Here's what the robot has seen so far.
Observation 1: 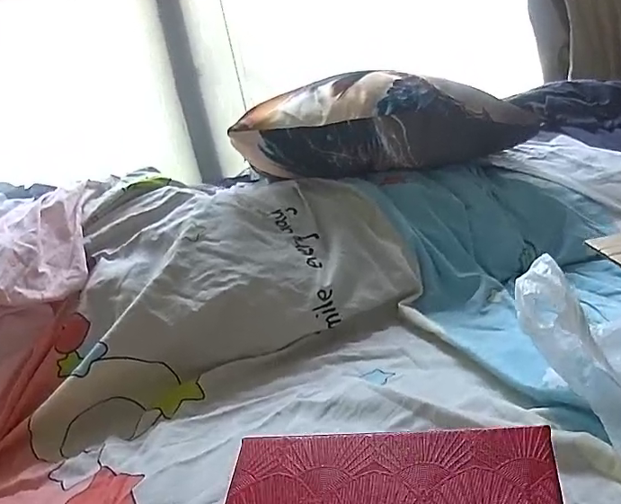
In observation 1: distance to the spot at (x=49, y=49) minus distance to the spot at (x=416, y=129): 55 cm
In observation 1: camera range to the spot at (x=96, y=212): 68 cm
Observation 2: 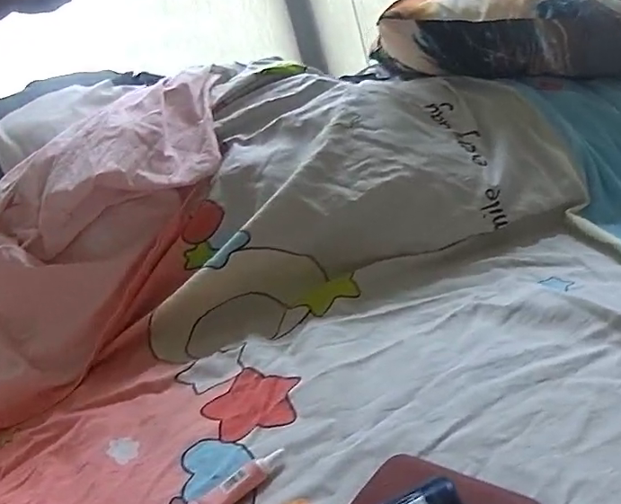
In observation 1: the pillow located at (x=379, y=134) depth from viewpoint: 69 cm
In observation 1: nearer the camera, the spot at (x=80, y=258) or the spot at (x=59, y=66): The spot at (x=80, y=258)
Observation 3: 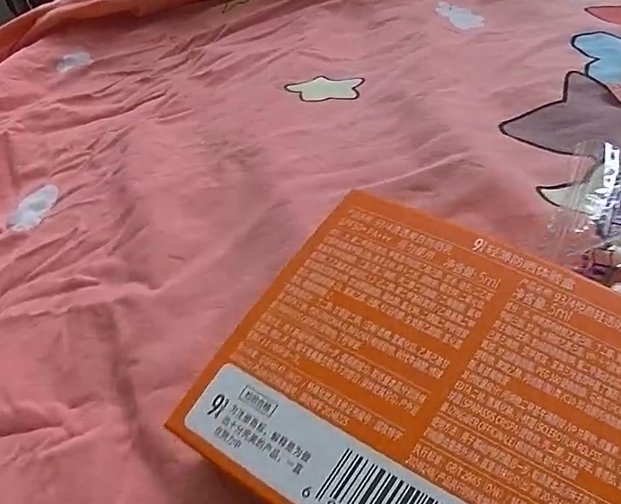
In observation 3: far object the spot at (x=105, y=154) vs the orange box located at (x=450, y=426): The spot at (x=105, y=154)
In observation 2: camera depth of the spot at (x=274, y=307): 54 cm
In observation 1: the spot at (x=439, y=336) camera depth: 54 cm
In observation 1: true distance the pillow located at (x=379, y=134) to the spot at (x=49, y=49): 101 cm
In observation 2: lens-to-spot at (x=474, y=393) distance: 35 cm
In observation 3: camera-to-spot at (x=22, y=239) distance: 24 cm
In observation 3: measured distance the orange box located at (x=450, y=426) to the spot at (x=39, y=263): 19 cm
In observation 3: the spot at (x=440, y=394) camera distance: 10 cm
